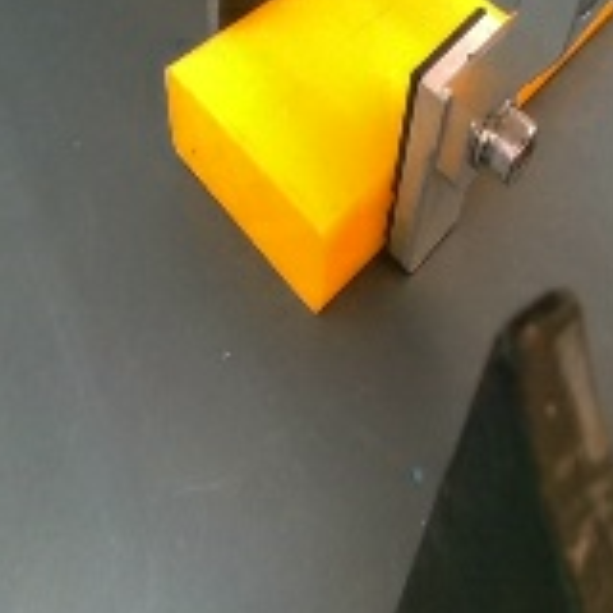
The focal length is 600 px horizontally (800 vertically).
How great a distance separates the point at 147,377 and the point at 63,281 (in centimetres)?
2.8

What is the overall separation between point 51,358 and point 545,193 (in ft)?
0.390

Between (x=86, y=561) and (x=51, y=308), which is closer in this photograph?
(x=86, y=561)

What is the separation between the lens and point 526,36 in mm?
100

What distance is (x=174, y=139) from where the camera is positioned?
0.146 meters

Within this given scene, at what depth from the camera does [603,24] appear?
184mm

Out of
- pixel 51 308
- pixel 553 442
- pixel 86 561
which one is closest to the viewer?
pixel 553 442

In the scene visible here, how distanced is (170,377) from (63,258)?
1.42 inches

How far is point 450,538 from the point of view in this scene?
0.168 feet

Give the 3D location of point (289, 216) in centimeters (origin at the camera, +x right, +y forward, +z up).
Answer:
(-0.4, 12.1, 1.4)

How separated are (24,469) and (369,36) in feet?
0.342

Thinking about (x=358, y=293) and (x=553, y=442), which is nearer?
(x=553, y=442)

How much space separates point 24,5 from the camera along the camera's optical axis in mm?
180

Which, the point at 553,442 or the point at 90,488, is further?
the point at 90,488

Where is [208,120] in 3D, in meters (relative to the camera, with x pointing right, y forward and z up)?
(-0.021, 0.130, 0.031)

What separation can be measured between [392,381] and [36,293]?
0.079 metres

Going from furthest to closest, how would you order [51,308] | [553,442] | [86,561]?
1. [51,308]
2. [86,561]
3. [553,442]

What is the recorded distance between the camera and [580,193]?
150mm

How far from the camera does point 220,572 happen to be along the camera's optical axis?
0.105m

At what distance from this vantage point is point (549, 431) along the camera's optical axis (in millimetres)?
40

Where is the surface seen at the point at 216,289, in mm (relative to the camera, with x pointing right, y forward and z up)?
(-20, 132, 3)

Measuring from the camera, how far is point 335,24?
145mm

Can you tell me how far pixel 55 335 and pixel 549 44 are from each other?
10.4 cm
